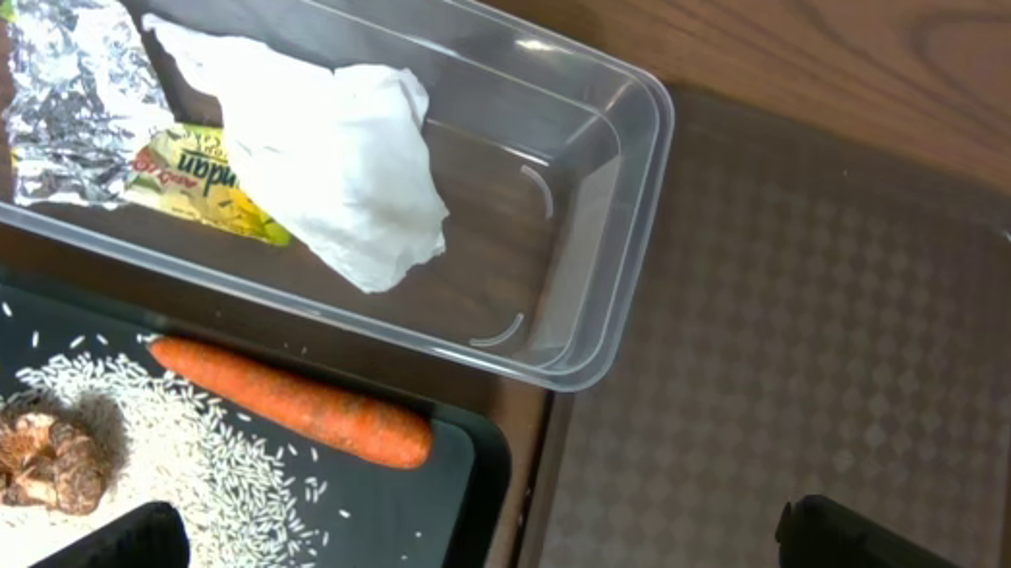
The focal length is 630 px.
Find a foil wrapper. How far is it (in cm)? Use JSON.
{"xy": [87, 113], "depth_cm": 28.2}
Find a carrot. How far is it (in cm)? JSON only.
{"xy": [350, 422], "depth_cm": 28.3}
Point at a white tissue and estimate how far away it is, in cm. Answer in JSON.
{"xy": [329, 155], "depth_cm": 29.0}
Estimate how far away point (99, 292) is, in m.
0.28
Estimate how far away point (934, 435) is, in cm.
36.4
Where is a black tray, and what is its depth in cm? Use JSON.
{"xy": [401, 567], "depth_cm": 30.4}
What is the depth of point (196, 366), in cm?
28.3
